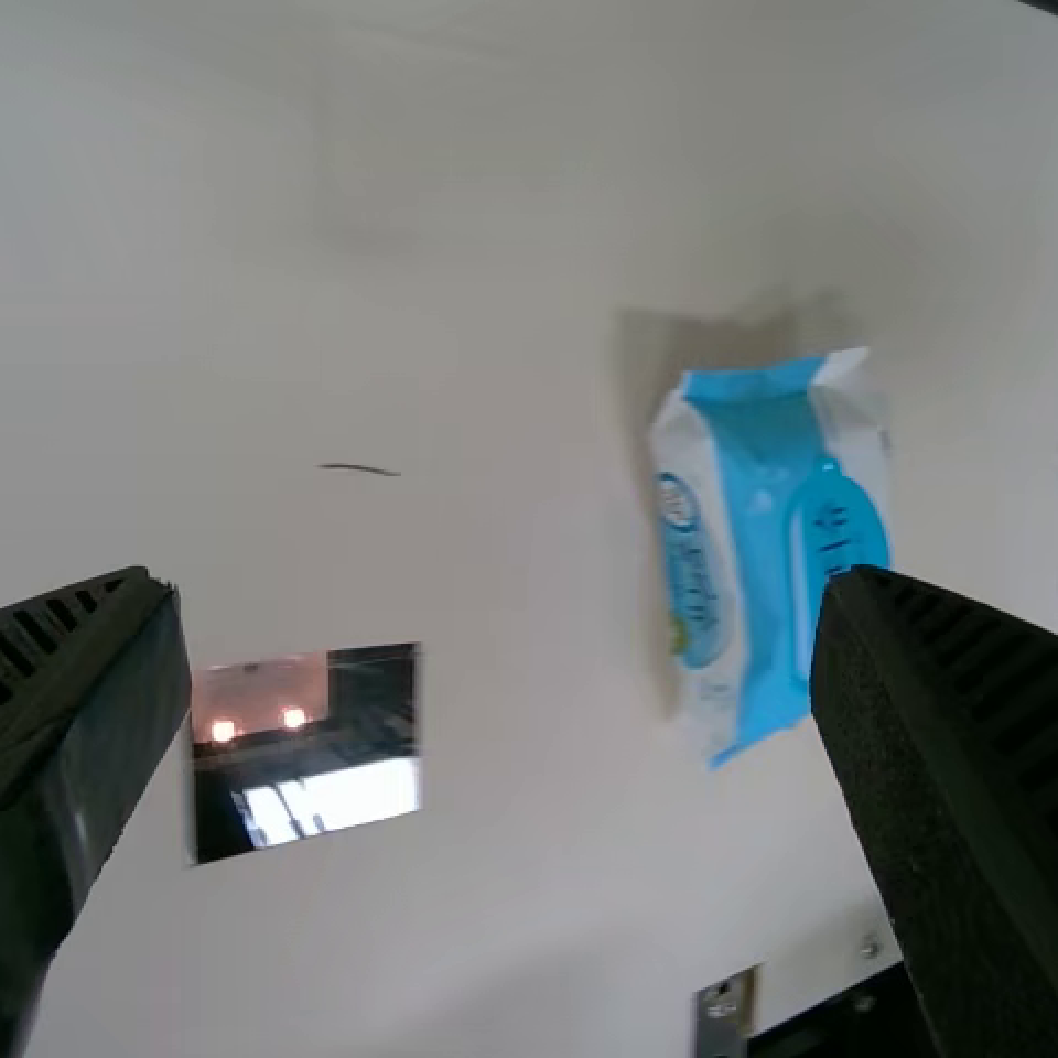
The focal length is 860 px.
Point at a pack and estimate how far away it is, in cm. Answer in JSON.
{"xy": [770, 554], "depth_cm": 26.9}
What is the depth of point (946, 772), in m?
0.078
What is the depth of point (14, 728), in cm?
8.1
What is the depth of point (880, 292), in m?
0.353
